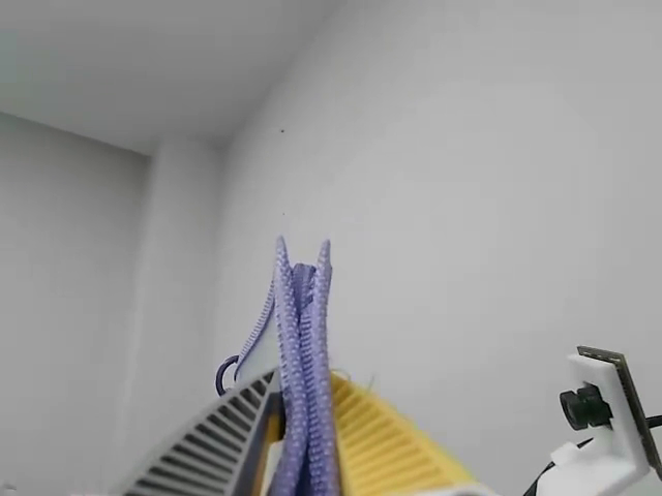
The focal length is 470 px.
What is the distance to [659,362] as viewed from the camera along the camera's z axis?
1.250 ft

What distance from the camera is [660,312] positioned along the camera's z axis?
38.9 centimetres
